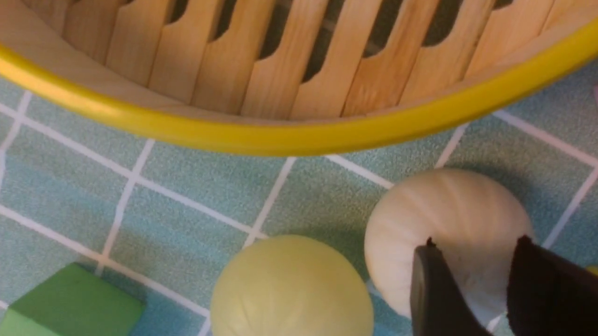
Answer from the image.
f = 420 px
The spot at pixel (151, 305) sits 17.0 centimetres from the camera.
Judging by eye, the spot at pixel (22, 259) is 17.1 centimetres from the camera.
The estimated distance from the spot at pixel (22, 259) to the spot at pixel (258, 270) is 10.7 centimetres.
